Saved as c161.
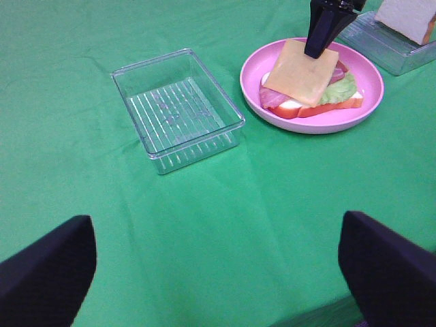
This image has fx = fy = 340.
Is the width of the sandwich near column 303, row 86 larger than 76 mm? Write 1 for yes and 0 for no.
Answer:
1
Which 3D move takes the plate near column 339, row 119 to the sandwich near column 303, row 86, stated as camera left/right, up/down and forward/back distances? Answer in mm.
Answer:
50 left; 49 up; 8 forward
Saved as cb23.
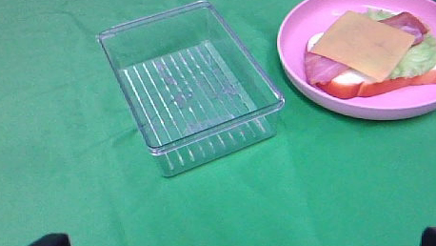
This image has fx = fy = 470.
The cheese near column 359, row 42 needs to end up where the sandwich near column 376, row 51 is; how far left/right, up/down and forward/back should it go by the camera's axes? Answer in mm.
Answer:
16 right; 12 down; 9 back
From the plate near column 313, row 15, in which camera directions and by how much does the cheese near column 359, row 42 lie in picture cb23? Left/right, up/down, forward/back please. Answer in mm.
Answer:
41 right; 45 down; 59 back
